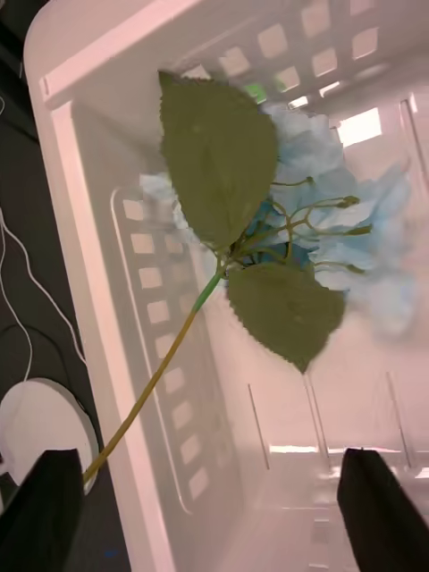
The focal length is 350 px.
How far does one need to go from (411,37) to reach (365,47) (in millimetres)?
28

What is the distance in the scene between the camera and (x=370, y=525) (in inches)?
3.54

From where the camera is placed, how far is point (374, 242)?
9.89 inches

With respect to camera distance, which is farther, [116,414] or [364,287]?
[364,287]

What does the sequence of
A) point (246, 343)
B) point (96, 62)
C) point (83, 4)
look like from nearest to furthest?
point (96, 62) < point (246, 343) < point (83, 4)

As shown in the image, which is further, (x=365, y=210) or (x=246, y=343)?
(x=246, y=343)

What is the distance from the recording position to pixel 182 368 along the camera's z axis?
0.869 feet

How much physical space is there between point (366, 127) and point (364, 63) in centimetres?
4.1

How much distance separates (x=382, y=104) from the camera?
246mm

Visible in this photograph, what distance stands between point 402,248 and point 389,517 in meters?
0.205

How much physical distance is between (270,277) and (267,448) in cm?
14.9

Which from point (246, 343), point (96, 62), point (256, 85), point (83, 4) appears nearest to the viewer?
point (96, 62)

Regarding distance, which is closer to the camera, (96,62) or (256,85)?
(96,62)

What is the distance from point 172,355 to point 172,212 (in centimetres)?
12.1

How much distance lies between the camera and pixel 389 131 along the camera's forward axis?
0.246 metres

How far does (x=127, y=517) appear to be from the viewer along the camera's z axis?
23.3 cm

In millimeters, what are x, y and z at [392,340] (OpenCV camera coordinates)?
(130, 40, 252)

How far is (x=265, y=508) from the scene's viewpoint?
292 mm

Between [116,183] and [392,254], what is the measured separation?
0.201 metres

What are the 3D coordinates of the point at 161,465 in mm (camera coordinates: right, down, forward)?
(-33, 115, 223)

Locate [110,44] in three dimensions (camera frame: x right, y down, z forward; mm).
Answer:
(-58, -136, 195)

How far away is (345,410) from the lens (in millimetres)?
268

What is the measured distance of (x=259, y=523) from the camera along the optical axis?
283 millimetres
